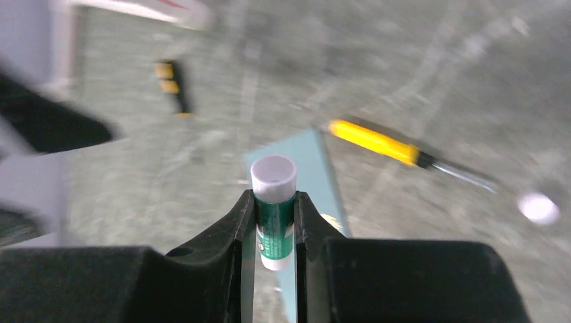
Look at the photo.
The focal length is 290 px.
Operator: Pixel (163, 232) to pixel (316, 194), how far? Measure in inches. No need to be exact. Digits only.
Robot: 12
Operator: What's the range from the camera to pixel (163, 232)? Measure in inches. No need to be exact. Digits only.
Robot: 19
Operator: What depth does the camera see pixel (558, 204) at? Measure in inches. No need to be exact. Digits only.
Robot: 9
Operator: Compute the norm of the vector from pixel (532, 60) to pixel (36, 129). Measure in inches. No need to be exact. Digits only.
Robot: 14
